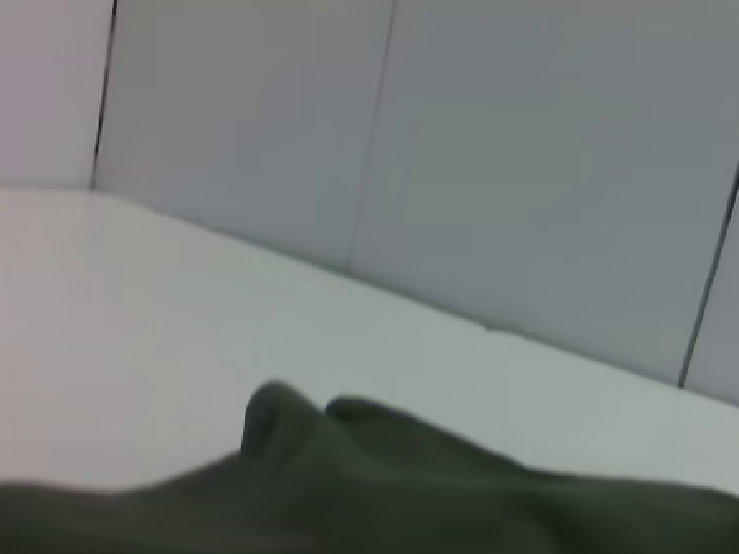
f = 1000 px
**How far does the camera sit from the point at (430,86) (inches)?**
40.8 inches

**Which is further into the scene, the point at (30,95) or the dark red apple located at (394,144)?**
no dark red apple in this image

**Please tell me whether the point at (519,237) or the point at (240,339) is farther from the camera.**
the point at (519,237)

**How far from the camera would you say the panelled wall located at (584,157) is (inches)?**
37.3 inches

